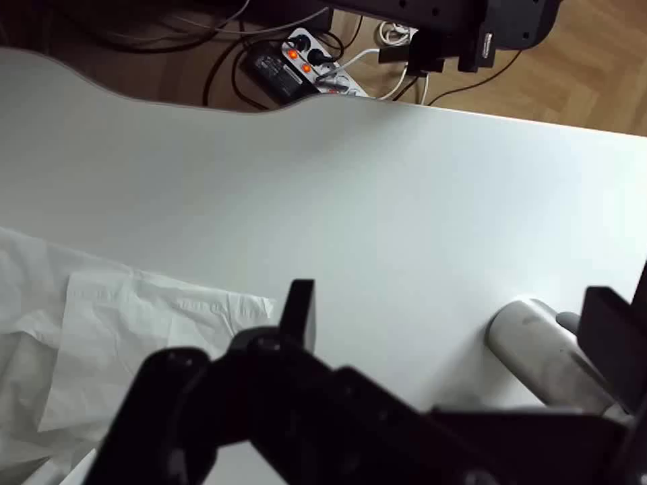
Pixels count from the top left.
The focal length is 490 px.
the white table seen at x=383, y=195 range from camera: 55 centimeters
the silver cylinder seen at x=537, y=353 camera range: 57 centimeters
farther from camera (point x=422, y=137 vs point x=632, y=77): point x=632, y=77
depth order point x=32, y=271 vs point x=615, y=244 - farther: point x=615, y=244
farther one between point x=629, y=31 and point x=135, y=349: point x=629, y=31
